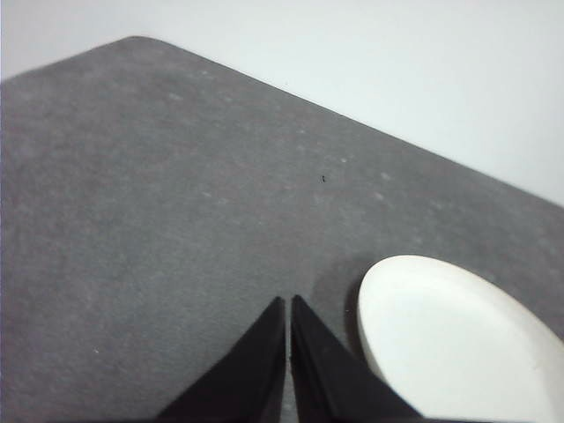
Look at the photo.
Which one's further back, the white plate located at x=449, y=345 or the point at x=318, y=168?
Answer:
In this photo, of the white plate located at x=449, y=345 and the point at x=318, y=168, the more distant one is the point at x=318, y=168.
Work out whether the point at x=315, y=113 or the point at x=170, y=249 is the more distant one.
Answer:
Given the point at x=315, y=113 and the point at x=170, y=249, the farther one from the lens is the point at x=315, y=113.
I want the depth gap: how far behind the point at x=177, y=325 is the point at x=503, y=359?
Answer:
Relative to the camera, the point at x=503, y=359 is deeper than the point at x=177, y=325 by 8.8 centimetres.
